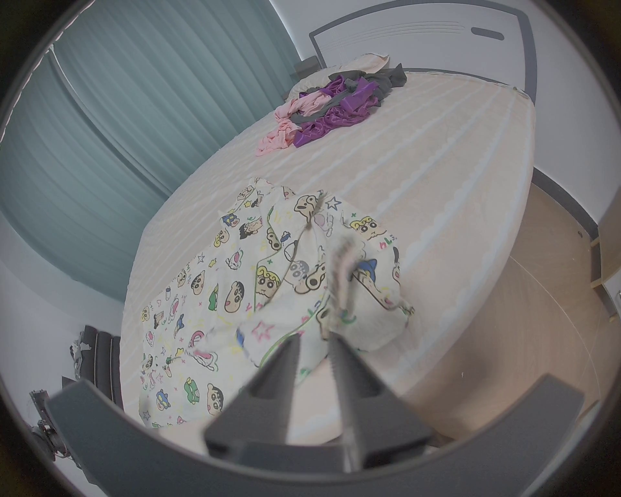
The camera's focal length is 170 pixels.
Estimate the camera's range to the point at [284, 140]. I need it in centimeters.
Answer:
Roughly 44 cm from the viewpoint.
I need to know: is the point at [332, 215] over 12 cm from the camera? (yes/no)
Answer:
Yes.
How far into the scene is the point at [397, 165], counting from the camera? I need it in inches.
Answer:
It's about 10 in away.
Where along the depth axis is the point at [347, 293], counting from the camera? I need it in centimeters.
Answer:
Around 16 cm.
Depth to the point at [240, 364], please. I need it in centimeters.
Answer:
I'd estimate 17 cm.
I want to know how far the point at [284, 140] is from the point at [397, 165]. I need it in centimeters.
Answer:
About 35 cm.
